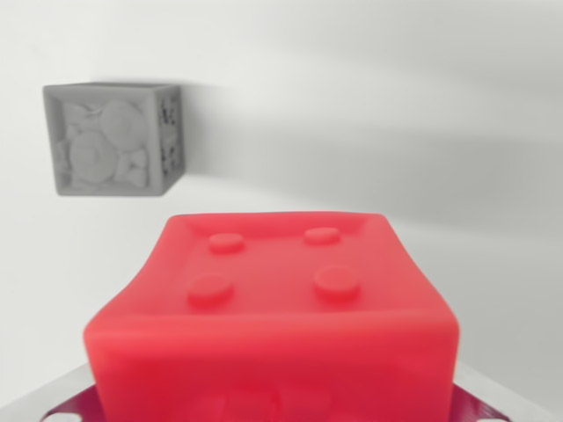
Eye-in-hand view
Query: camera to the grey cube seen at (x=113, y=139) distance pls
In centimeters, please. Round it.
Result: Looks like 22 cm.
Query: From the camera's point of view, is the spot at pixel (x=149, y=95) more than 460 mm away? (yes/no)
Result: no
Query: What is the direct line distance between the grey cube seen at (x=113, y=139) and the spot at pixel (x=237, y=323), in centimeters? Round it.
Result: About 18 cm apart.
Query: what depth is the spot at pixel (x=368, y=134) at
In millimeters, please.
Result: About 272 mm.
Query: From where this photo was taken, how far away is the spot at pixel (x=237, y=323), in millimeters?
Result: Roughly 68 mm from the viewpoint.
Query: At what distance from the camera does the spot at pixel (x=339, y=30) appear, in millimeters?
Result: Looks like 255 mm.
